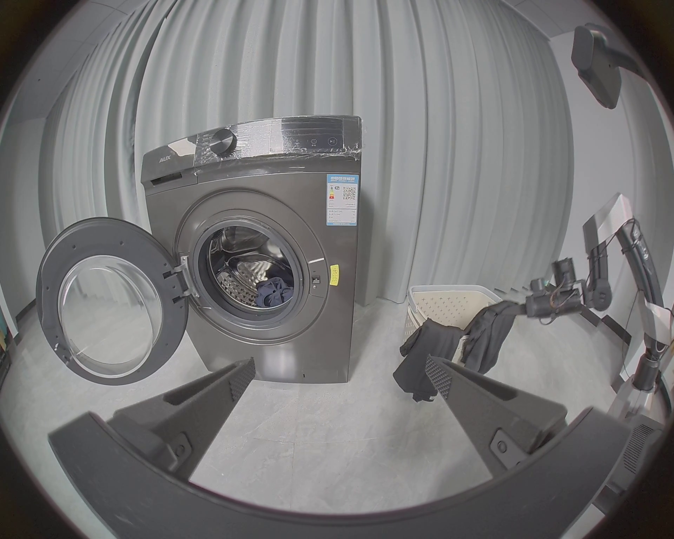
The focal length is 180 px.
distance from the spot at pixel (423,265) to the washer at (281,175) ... 100 cm.
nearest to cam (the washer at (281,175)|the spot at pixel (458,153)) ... The washer at (281,175).
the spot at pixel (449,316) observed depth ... 71 cm.
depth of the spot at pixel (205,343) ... 54 cm.
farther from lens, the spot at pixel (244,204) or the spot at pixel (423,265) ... The spot at pixel (423,265).
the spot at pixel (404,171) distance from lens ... 87 cm.
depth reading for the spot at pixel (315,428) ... 48 cm.
